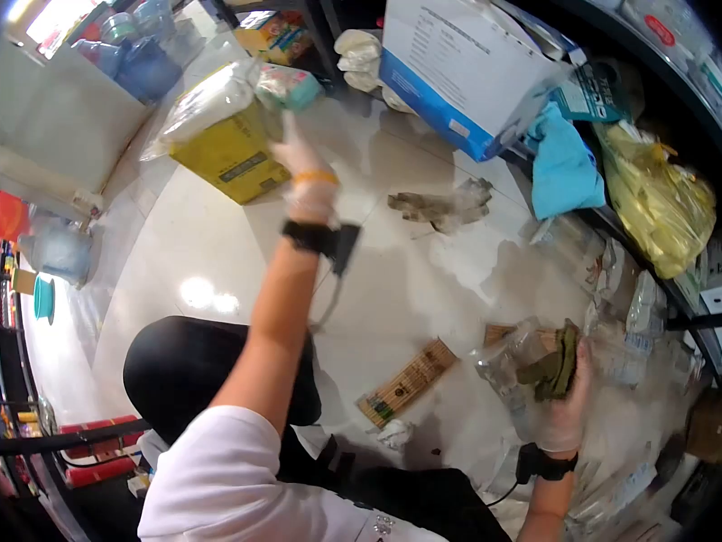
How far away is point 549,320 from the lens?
0.518 metres

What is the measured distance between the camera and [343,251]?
36.4cm

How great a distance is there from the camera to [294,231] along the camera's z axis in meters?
0.332

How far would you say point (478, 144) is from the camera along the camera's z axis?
0.411 m

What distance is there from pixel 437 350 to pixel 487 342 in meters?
0.113

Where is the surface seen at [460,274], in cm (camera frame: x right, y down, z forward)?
(22.6, 0.9, 60.4)

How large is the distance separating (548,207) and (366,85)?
50.1 centimetres

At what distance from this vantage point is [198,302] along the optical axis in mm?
752

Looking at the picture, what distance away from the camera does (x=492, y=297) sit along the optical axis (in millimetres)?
574

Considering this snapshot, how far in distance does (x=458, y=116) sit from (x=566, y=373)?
0.428 m

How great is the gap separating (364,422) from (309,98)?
0.843m

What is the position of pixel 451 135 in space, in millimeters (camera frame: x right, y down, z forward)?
(167, -245, 442)

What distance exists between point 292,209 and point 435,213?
0.395 metres

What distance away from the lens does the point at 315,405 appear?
60.6 centimetres

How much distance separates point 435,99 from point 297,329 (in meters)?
0.430

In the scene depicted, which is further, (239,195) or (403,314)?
(239,195)

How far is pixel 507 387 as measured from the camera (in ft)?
1.606

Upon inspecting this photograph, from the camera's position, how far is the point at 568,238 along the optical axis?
1.673 feet

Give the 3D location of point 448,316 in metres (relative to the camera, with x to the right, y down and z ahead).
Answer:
(0.201, 0.103, 0.608)
